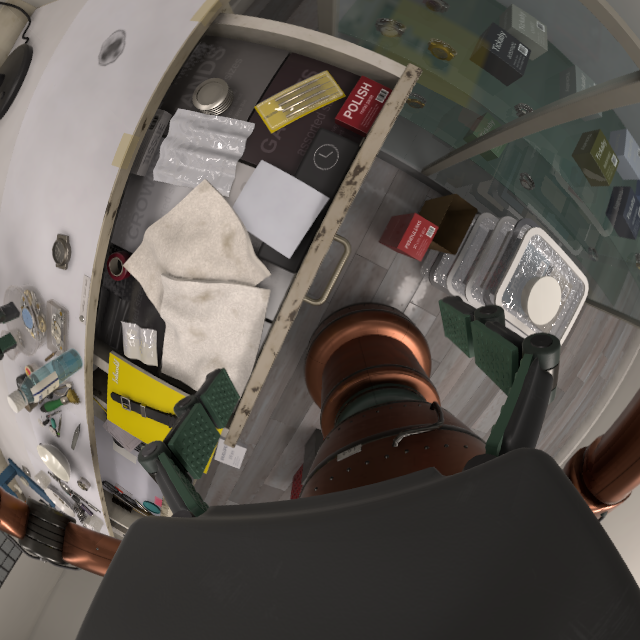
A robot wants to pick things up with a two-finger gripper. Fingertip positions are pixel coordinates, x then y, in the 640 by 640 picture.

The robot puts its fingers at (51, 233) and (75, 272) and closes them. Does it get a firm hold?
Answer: Yes

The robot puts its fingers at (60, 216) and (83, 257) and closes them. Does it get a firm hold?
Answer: No

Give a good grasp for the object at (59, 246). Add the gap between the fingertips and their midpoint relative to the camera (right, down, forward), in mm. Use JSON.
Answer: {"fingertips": [[49, 246], [78, 256]], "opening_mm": 73, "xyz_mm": [-338, -90, 255]}

